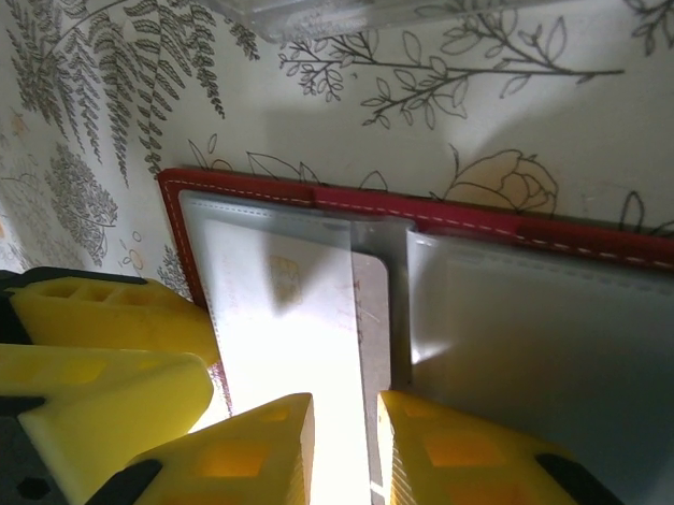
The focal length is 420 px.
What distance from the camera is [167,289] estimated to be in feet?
0.486

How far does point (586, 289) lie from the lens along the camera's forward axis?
0.062 m

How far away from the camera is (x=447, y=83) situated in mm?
66

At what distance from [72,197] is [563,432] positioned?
0.677ft

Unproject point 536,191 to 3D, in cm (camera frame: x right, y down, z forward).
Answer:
(3.1, -0.9, 6.4)

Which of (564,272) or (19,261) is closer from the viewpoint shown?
(564,272)

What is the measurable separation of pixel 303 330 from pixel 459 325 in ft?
0.147

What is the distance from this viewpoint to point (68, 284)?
0.140 meters

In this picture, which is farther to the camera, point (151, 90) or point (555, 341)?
point (151, 90)

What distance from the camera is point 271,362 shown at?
0.417ft

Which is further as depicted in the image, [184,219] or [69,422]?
[184,219]

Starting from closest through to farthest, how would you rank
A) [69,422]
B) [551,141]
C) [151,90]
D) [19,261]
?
[551,141], [69,422], [151,90], [19,261]

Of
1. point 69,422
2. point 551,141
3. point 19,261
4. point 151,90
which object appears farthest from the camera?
point 19,261

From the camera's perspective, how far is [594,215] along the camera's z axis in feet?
0.198

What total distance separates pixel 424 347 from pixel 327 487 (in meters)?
0.077

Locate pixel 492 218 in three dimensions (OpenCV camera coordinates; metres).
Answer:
(0.026, -0.006, 0.069)

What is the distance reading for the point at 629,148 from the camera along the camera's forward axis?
0.055 metres

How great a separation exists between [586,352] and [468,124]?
41 millimetres

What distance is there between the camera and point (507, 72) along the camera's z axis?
0.198 ft

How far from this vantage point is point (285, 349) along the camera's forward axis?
0.119 meters

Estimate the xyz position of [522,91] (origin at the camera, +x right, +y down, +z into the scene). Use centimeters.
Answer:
(2.7, -2.3, 6.0)

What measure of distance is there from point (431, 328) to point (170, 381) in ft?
0.217

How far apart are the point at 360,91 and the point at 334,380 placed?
0.236 ft
